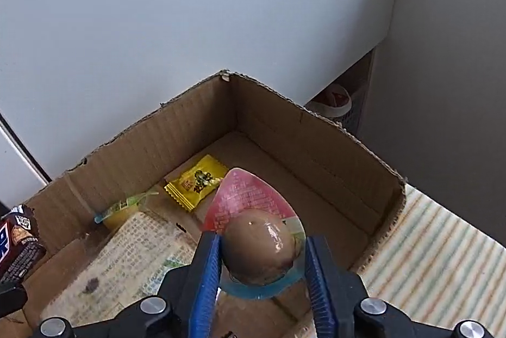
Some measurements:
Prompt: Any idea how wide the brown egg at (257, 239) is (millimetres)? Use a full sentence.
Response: The true width of the brown egg at (257, 239) is 26 millimetres.

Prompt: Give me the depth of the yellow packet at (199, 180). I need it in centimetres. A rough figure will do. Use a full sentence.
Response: The distance from the camera to the yellow packet at (199, 180) is 25 centimetres.

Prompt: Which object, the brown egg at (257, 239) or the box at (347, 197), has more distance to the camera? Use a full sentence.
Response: Looking at the brown egg at (257, 239) and the box at (347, 197), the one further back is the box.

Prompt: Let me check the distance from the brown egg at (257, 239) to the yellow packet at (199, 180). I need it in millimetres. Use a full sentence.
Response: The Euclidean distance from the brown egg at (257, 239) to the yellow packet at (199, 180) measures 142 millimetres.

